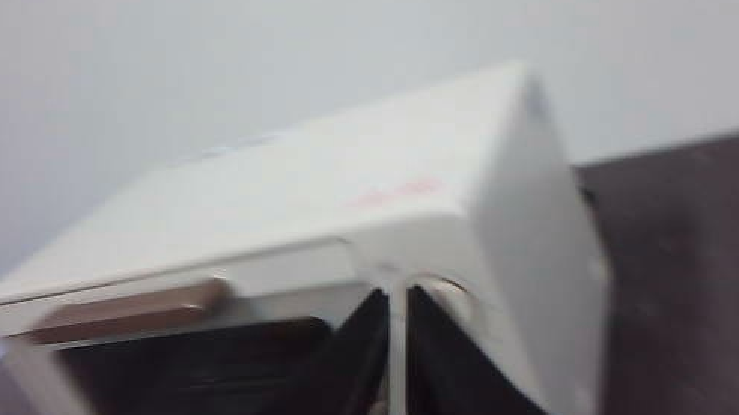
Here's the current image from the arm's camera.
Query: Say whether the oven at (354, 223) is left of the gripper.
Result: Yep.
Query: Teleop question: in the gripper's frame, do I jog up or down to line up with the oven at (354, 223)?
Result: Down.
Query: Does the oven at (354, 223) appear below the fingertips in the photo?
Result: Nope.
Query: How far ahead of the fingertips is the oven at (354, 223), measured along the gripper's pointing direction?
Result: About 178 mm.
